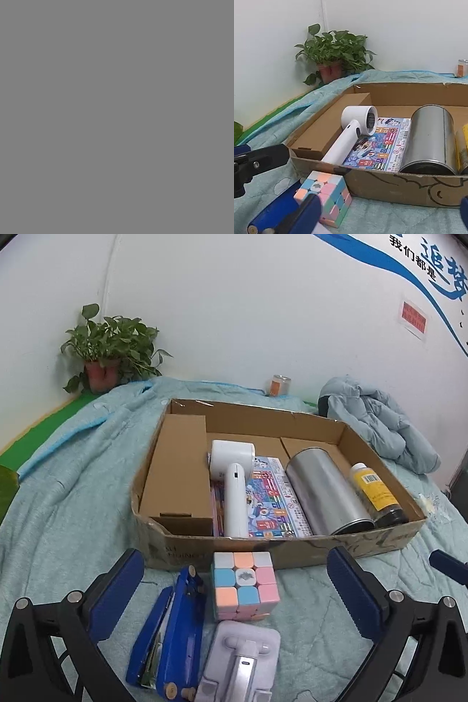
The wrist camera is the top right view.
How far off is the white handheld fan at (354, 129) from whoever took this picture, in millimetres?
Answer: around 313 millimetres
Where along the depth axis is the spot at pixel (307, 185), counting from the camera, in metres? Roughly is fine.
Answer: around 0.23 metres
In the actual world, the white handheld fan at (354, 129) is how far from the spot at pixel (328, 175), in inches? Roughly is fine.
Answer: around 4 inches
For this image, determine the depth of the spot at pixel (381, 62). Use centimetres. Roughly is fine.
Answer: around 106 centimetres
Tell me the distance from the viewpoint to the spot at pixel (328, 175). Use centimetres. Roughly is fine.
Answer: around 24 centimetres
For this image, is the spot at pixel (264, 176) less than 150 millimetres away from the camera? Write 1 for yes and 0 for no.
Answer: 0
